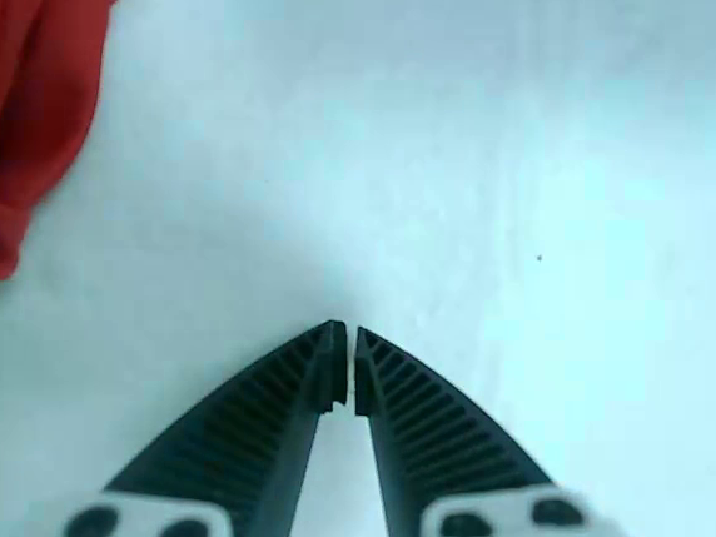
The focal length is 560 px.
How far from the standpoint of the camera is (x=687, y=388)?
12.9cm

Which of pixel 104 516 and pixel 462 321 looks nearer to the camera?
pixel 104 516

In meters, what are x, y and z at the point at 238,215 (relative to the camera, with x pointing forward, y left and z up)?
(0.117, 0.025, 0.011)

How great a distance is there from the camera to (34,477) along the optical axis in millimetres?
125

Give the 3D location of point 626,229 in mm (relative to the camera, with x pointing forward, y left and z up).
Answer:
(121, -58, 8)

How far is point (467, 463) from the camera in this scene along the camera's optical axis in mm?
88

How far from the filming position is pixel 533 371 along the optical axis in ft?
0.412

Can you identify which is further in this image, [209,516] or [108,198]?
[108,198]

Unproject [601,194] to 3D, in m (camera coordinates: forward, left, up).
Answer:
(0.119, -0.052, 0.016)

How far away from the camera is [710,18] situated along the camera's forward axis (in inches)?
4.47

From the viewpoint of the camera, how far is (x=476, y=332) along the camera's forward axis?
0.404ft

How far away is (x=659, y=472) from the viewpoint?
132 mm

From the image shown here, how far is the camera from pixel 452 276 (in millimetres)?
121

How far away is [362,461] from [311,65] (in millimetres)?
86

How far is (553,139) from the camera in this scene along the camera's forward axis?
11.6cm

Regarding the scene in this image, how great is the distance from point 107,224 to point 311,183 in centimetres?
4.2

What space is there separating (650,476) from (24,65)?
6.30 inches

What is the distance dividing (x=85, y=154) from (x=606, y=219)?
108 mm

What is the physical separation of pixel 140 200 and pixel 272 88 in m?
0.035

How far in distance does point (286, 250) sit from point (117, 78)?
0.046 meters

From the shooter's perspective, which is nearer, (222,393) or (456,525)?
(456,525)
